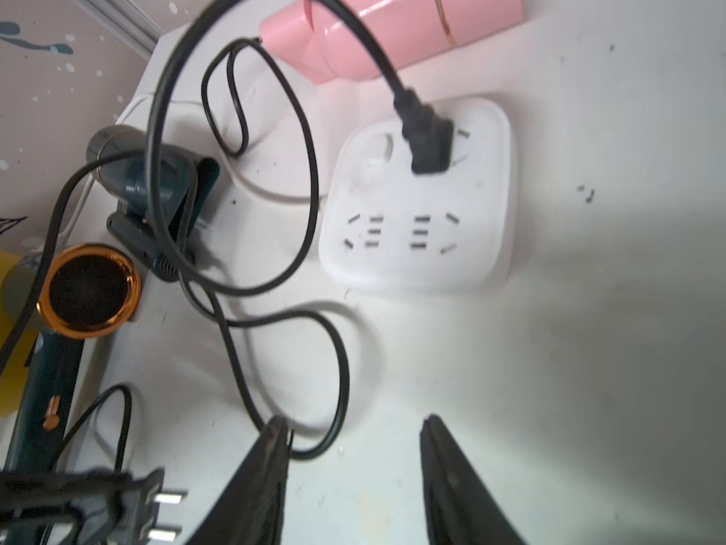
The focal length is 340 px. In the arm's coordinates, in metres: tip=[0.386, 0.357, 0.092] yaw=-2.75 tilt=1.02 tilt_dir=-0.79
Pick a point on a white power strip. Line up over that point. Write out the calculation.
White power strip: at (414, 234)
Going straight down, the gripper lands at: (443, 426)
Offset right in the picture ≈ 0.005 m (as if seen from straight overhead; perspective puts the point's pixel left of the landing spot)
Offset up in the picture ≈ 0.077 m
Picture right, in the arm's axes = (cos(yaw), sin(yaw)) = (cos(-2.75), sin(-2.75)) = (-0.924, -0.382)
Picture up, in the arm's axes = (-sin(yaw), cos(yaw)) = (0.382, -0.924)
Move = offset right × picture right + offset up × picture up = 0.005 × (-0.924, -0.382) + 0.077 × (0.382, -0.924) = (0.025, -0.073) m
Goal = tip + move = (0.386, 0.357) + (0.025, -0.073) = (0.411, 0.284) m
Length of the move = √(0.025² + (-0.073)²) = 0.077 m
Lined up already (within 0.02 m)? 0.077 ≥ 0.02, so no
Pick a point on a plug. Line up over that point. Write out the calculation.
Plug: at (428, 131)
Going straight down, the gripper lands at: (443, 426)
Offset right in the picture ≈ 0.022 m (as if seen from straight overhead; perspective puts the point's pixel left of the landing spot)
Offset up in the picture ≈ 0.112 m
Picture right, in the arm's axes = (cos(yaw), sin(yaw)) = (cos(-2.75), sin(-2.75)) = (-0.924, -0.382)
Picture up, in the arm's axes = (-sin(yaw), cos(yaw)) = (0.382, -0.924)
Move = offset right × picture right + offset up × picture up = 0.022 × (-0.924, -0.382) + 0.112 × (0.382, -0.924) = (0.022, -0.112) m
Goal = tip + move = (0.386, 0.357) + (0.022, -0.112) = (0.408, 0.245) m
Length of the move = √(0.022² + (-0.112)²) = 0.114 m
Lined up already (within 0.02 m)? 0.114 ≥ 0.02, so no
